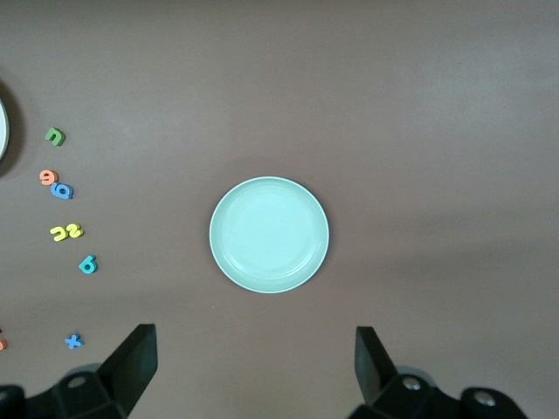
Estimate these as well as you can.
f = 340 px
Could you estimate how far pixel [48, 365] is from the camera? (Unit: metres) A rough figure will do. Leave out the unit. 0.64
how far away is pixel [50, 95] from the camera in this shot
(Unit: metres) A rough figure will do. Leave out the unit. 0.56
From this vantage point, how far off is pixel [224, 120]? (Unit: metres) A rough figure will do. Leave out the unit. 0.56
